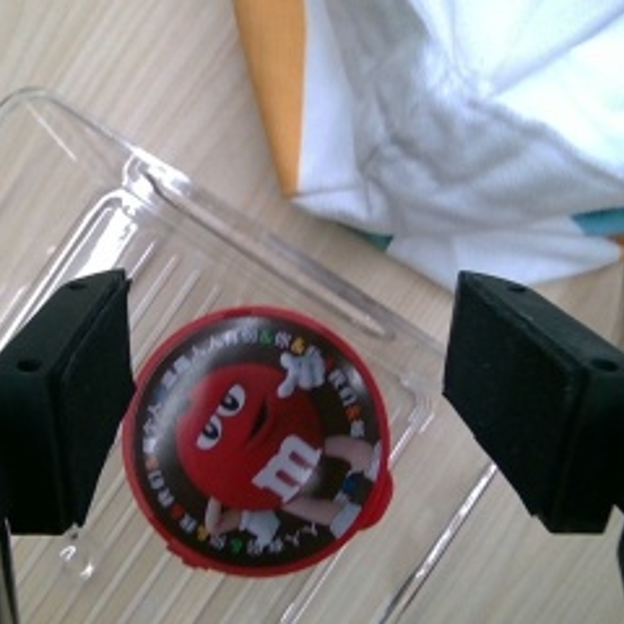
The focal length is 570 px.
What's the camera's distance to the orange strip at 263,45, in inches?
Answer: around 7.1in
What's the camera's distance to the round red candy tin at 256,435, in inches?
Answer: around 5.2in
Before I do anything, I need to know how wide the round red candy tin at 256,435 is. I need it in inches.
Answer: around 2.4in
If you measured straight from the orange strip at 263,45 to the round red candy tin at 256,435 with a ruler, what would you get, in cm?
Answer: around 12.3cm
